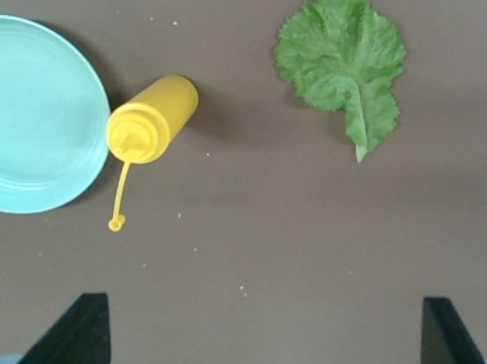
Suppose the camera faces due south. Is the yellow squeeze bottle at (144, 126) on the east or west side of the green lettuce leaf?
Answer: East
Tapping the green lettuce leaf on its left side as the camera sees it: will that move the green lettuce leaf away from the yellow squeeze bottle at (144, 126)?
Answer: Yes
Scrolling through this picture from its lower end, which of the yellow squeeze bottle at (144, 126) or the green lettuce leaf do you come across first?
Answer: The yellow squeeze bottle
